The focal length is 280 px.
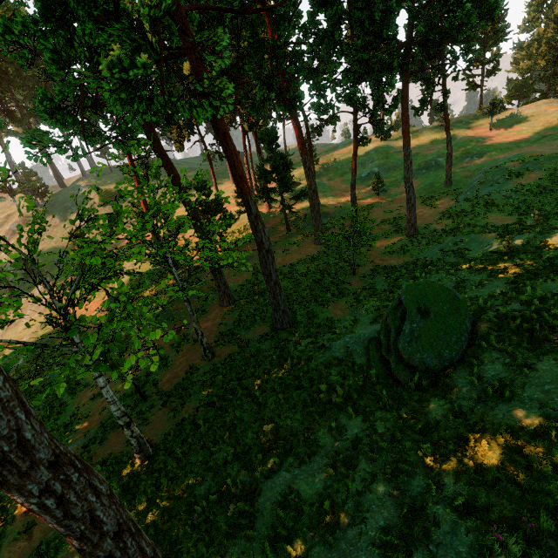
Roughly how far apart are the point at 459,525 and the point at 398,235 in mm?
25110

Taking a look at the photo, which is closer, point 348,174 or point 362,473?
point 362,473

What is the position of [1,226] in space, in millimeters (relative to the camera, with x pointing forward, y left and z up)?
(63781, 63482, 12059)

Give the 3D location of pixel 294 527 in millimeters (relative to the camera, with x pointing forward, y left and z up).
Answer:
(6910, -378, -6144)

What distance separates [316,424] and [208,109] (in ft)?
41.2

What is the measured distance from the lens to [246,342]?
58.5 feet

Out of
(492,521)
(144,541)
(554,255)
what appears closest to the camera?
(492,521)

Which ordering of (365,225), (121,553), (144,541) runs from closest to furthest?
1. (121,553)
2. (144,541)
3. (365,225)

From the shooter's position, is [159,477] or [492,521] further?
[159,477]

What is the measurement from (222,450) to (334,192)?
1564 inches

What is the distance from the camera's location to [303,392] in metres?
11.1

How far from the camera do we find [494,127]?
4803 centimetres

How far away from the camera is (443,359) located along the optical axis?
8.96 m

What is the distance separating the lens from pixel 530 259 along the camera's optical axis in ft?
43.6

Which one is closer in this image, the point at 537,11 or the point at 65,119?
the point at 65,119

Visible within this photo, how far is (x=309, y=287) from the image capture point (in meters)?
22.6

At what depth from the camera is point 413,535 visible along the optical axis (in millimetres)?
5266

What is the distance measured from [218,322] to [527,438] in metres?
18.2

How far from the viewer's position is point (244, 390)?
12.9 meters

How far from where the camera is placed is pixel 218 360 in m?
17.3

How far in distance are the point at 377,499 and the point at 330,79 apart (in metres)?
27.1

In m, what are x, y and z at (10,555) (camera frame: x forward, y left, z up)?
(9.75, 9.37, -9.67)

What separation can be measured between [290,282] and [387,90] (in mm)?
16340
